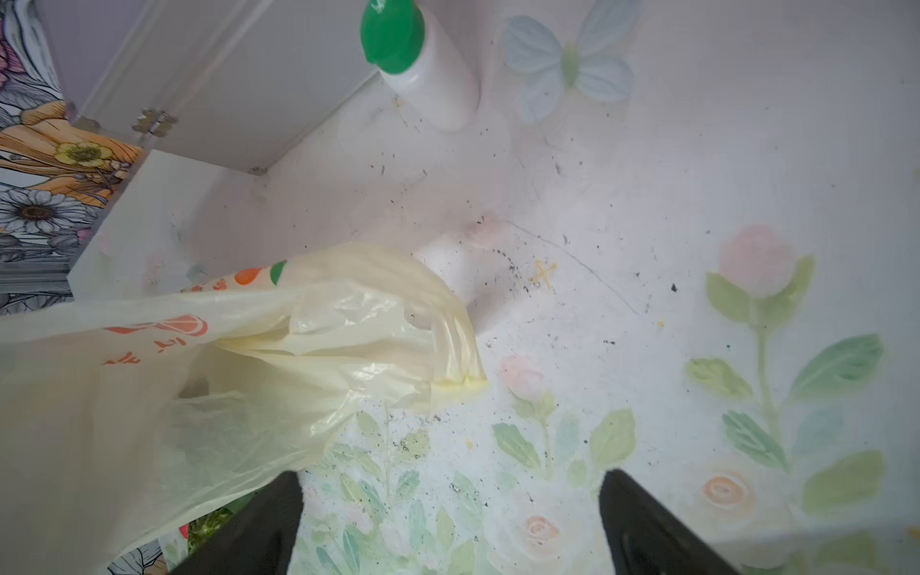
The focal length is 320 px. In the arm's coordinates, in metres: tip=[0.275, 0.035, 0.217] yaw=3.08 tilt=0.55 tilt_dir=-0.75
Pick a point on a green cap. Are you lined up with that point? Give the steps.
Green cap: pixel (392, 34)
Where the gripper would land: (548, 335)
Gap right in the picture: about -0.086 m
Gap up in the picture: about 0.191 m
Picture right, in the arm's axes = (cos(yaw), sin(yaw)) = (cos(3.08), sin(3.08)) = (-0.998, 0.062)
Picture up, in the arm's axes = (-sin(yaw), cos(yaw)) = (-0.062, -0.998)
Move = gap right * picture right + gap up * picture up = -0.086 * (-0.998, 0.062) + 0.191 * (-0.062, -0.998) = (0.074, -0.196) m
New position = tip + move = (0.275, 0.035) + (0.074, -0.196) = (0.349, -0.161) m
Length of the move = sqrt(0.074^2 + (-0.196)^2) = 0.210 m
Lined up (within 0.02 m)? 0.210 >= 0.02, so no
